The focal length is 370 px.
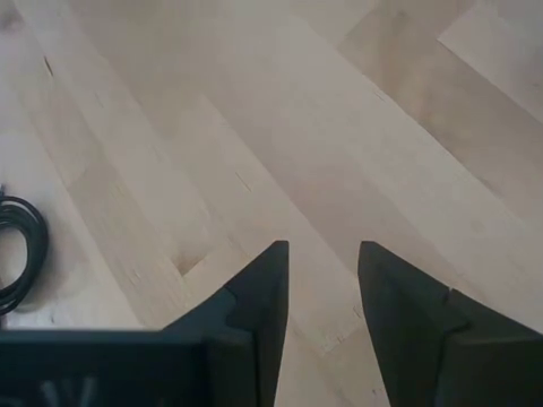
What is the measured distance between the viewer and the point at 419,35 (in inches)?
9.34

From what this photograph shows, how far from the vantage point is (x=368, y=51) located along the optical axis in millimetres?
248

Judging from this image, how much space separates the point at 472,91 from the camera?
0.717ft

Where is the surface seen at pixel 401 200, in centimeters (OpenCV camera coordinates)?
(7.9, -0.2, 22.1)

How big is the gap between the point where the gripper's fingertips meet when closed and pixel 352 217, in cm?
12.5

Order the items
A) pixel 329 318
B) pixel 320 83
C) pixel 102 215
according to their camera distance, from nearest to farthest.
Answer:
pixel 329 318 < pixel 320 83 < pixel 102 215

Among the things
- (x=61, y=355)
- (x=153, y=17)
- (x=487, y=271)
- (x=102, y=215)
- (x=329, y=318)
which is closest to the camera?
(x=61, y=355)

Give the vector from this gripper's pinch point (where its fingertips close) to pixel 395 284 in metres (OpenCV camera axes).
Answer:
(0.011, -0.001, -0.031)

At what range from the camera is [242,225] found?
0.831ft

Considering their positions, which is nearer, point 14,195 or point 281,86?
point 281,86

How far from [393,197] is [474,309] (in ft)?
0.533

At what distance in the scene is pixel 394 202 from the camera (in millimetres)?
222

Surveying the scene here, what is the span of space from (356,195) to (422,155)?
0.047 meters

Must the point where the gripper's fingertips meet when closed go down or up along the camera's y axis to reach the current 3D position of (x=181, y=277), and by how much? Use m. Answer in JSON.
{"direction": "down", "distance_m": 0.034}

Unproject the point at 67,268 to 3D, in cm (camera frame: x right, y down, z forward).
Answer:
(-16.2, 5.2, 29.8)

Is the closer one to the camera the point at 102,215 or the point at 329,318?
the point at 329,318

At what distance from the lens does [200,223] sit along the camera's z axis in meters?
0.265

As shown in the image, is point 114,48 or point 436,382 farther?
point 114,48

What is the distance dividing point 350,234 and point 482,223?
0.248 feet

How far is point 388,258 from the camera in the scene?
95mm

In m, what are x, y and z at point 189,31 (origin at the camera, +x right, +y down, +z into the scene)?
(-0.067, -0.143, 0.305)

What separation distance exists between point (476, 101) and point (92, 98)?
0.304m

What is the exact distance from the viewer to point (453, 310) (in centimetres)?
6.6

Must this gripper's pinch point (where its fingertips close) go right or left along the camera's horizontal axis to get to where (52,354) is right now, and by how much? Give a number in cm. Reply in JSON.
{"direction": "left", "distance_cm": 3.6}

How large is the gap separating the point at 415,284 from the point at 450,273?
146mm

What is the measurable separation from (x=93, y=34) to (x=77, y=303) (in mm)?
240

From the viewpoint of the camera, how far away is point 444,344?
5.9 cm
